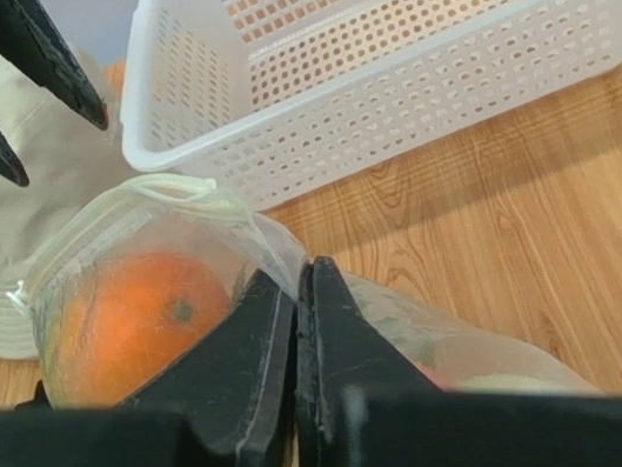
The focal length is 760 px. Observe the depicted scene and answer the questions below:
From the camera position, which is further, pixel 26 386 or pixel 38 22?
pixel 26 386

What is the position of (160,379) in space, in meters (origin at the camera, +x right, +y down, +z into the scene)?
(-0.017, 0.017, 0.088)

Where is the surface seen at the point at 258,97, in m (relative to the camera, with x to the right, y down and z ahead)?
(-0.044, -0.114, 0.625)

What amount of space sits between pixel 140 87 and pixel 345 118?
0.488 ft

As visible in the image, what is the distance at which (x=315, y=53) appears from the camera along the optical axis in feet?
2.054

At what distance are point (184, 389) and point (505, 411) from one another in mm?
54

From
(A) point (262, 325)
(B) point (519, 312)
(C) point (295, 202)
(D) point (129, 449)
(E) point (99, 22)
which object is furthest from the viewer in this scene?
(E) point (99, 22)

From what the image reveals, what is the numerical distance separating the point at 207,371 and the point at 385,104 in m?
0.382

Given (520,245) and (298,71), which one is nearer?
(520,245)

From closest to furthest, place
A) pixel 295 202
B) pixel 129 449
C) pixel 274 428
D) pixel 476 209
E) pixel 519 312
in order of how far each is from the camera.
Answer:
pixel 129 449
pixel 274 428
pixel 519 312
pixel 476 209
pixel 295 202

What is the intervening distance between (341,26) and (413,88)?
20.8cm

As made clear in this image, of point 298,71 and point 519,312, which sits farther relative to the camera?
point 298,71

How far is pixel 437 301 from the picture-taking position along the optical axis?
0.435 metres

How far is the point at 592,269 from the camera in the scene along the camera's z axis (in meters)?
0.406

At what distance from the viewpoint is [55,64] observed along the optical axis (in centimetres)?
21.2

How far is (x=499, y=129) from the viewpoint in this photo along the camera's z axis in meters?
0.494

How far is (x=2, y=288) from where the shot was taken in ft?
1.761

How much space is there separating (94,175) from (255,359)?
44.1 cm

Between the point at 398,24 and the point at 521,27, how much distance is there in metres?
0.196

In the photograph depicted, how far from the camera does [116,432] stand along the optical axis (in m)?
0.035

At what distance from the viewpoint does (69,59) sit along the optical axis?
0.696 ft

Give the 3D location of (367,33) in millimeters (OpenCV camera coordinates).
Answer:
(46, -163, 610)

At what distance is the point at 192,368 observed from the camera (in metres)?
0.091
